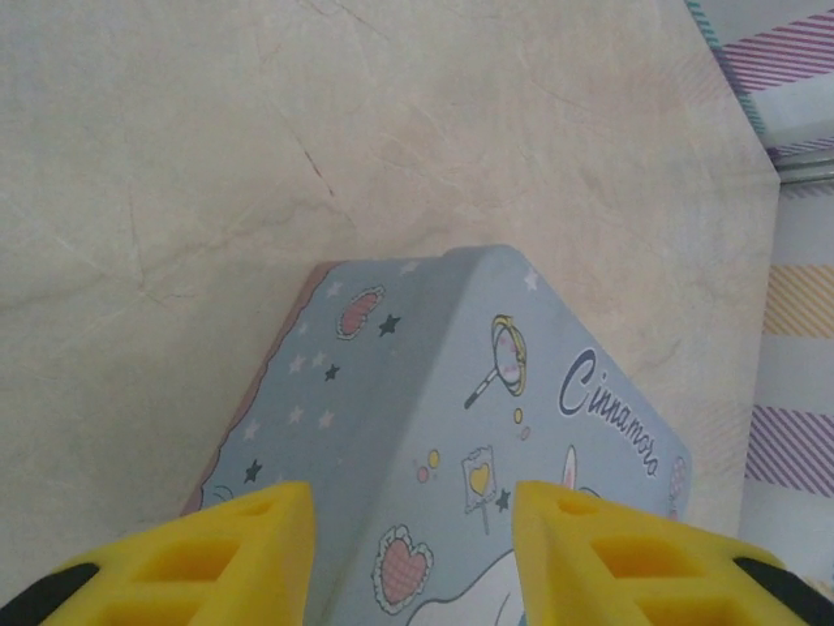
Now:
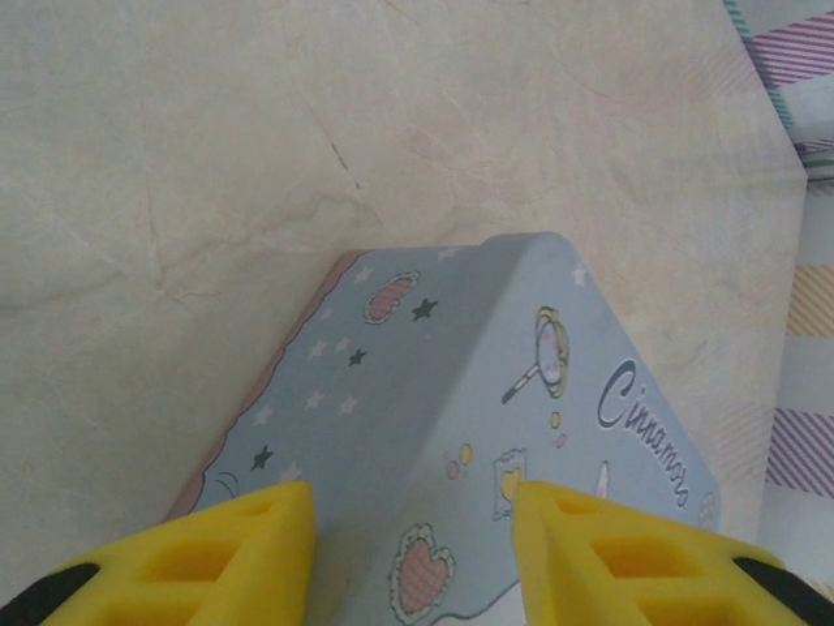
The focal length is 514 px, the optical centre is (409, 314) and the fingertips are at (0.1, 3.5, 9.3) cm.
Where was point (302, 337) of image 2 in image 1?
[282, 352]
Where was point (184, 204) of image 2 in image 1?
[164, 210]
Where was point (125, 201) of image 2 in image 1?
[107, 208]
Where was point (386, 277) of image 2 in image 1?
[355, 291]
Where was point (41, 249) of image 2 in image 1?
[28, 253]
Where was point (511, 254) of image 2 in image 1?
[464, 269]
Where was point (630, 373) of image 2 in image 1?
[589, 361]
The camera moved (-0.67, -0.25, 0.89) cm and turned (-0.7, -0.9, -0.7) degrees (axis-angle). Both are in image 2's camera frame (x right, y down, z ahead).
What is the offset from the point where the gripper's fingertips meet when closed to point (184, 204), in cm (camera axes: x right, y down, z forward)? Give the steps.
Match in image 1: (164, 210)
Lens distortion: small
Corrected for the turn = (164, 210) rotated by (0.7, 0.9, 0.7) degrees = (175, 201)
Parallax in x = 175 - 184 = -9 px, too small to triangulate
Depth ~ 13.4 cm
Right of the camera = (x - centre x) * depth / focal length = (184 - 409) * 13.4 / 514 = -5.9 cm
Down from the camera = (y - centre y) * depth / focal length = (204 - 314) * 13.4 / 514 = -2.9 cm
From the fingertips = (right, down, depth) - fingertips = (-5.9, -2.9, 13.4) - (0.1, 3.5, 9.3) = (-6.0, -6.4, 4.1) cm
Would closing now pinch that exact spot? no
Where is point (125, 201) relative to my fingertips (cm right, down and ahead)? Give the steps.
Match in image 1: (107, 208)
Lens distortion: small
Corrected for the turn = (107, 208) rotated by (0.7, 0.9, 0.7) degrees = (118, 199)
Parallax in x = 118 - 125 = -7 px, too small to triangulate
Depth ~ 12.5 cm
Right of the camera = (x - centre x) * depth / focal length = (125 - 409) * 12.5 / 514 = -6.9 cm
Down from the camera = (y - centre y) * depth / focal length = (201 - 314) * 12.5 / 514 = -2.7 cm
From the fingertips = (right, down, depth) - fingertips = (-6.9, -2.7, 12.5) - (0.1, 3.5, 9.3) = (-7.0, -6.2, 3.2) cm
Would closing now pinch that exact spot? no
